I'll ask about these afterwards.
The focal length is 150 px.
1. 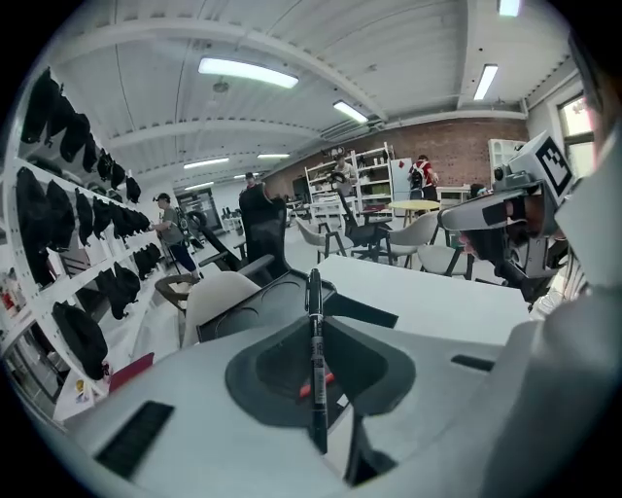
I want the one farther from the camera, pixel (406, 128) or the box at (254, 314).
pixel (406, 128)
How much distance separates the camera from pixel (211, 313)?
44 cm
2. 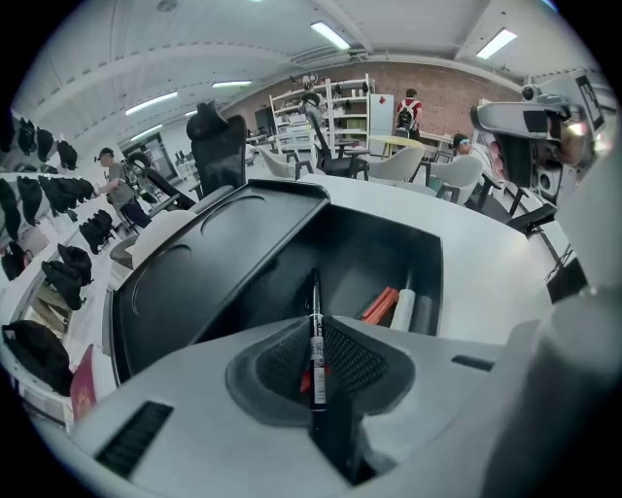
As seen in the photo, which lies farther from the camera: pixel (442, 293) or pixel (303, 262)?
pixel (303, 262)
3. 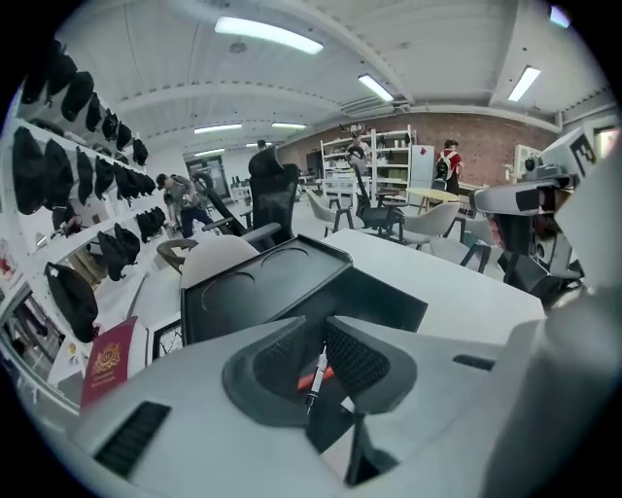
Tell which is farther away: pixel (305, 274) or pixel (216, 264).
pixel (216, 264)
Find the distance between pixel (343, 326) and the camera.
9 cm
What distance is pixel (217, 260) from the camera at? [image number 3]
47 cm
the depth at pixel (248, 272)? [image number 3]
22 cm
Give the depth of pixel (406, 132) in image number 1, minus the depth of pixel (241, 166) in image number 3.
-196 cm
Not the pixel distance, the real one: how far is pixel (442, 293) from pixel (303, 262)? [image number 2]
12 cm
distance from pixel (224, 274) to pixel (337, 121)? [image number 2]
455 cm
